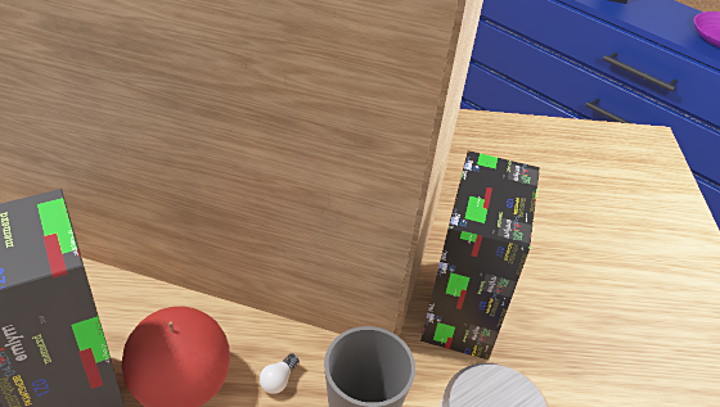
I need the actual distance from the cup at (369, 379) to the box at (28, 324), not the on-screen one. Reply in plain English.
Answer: Roughly 0.257 meters.
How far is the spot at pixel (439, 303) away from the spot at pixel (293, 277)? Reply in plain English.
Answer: Roughly 0.125 meters.
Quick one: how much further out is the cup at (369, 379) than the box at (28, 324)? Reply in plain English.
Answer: That's about 0.136 meters.
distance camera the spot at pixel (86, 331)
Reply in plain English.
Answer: It's about 0.449 meters away.
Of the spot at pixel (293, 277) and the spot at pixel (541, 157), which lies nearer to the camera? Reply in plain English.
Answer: It looks like the spot at pixel (293, 277) is nearer.
